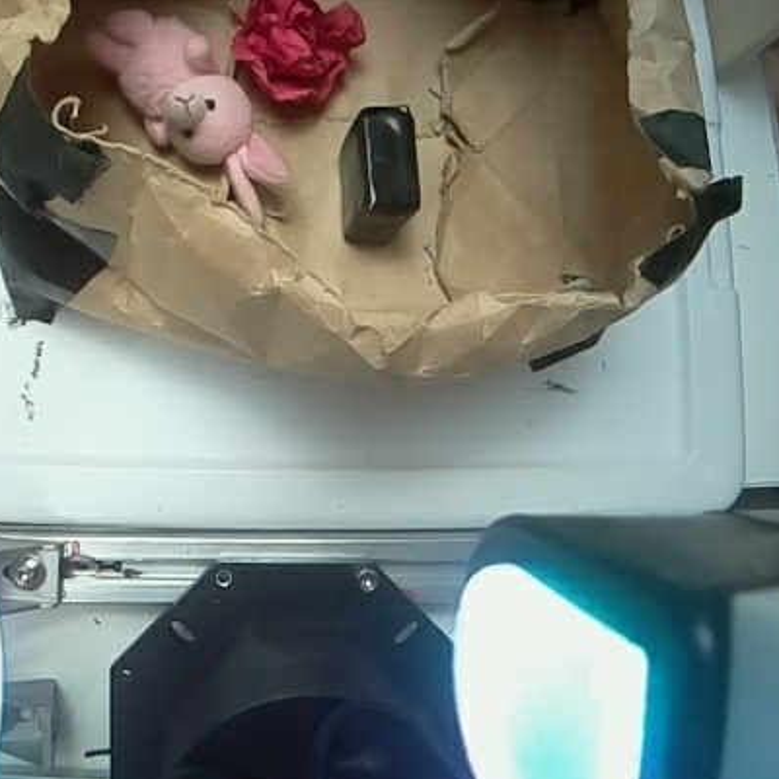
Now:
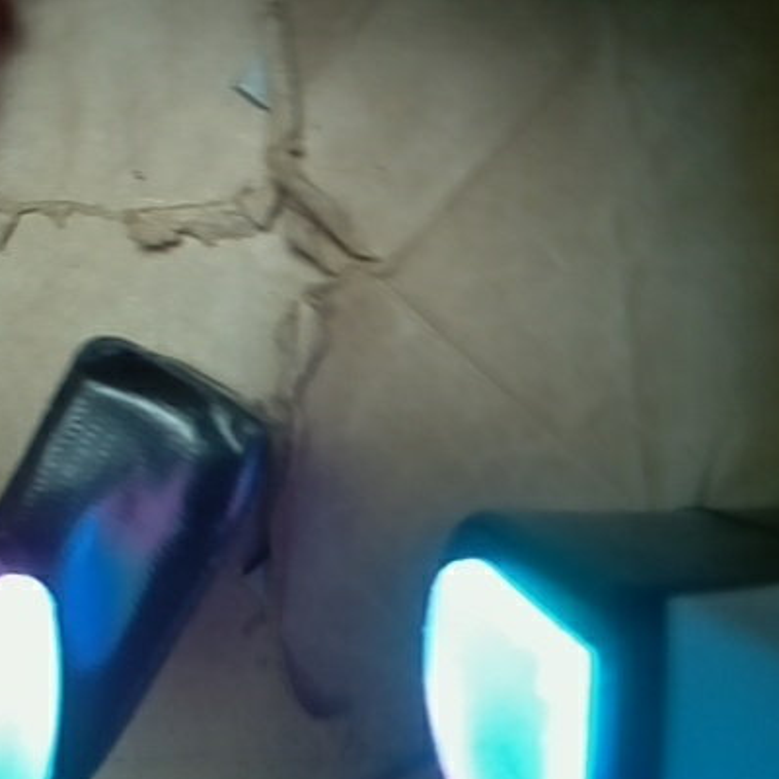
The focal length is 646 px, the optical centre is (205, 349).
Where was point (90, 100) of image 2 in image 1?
[381, 89]
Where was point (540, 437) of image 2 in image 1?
[527, 208]
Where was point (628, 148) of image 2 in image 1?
[558, 118]
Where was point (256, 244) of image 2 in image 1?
[436, 139]
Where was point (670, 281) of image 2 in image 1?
[572, 160]
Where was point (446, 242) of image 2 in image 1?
[498, 144]
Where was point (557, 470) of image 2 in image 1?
[533, 219]
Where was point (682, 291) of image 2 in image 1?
[576, 163]
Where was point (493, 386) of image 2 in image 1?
[512, 191]
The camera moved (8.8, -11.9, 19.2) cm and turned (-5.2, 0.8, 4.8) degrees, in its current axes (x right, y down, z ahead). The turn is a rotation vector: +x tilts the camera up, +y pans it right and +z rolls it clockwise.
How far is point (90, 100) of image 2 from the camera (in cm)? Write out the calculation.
In image 1: (381, 89)
Lens distortion: small
With the camera's turn undone = (381, 89) rotated by (5.2, -0.8, -4.8) degrees = (353, 5)
Parallax in x = 353 − 90 = 263 px
Pixels from centre = 353 − 205 = 148 px
Depth = (focal length × move right − pixels from centre × move ahead) ÷ parallax = (646 × 8.8 − 148 × 19.2) ÷ 263 = (5684.8 − 2841.6) ÷ 263 = 2843.2 ÷ 263 = 10.8 cm
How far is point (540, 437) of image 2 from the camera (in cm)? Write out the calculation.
In image 1: (527, 208)
Lens distortion: too large to triangulate
Depth by eye ≈ 10.0 cm
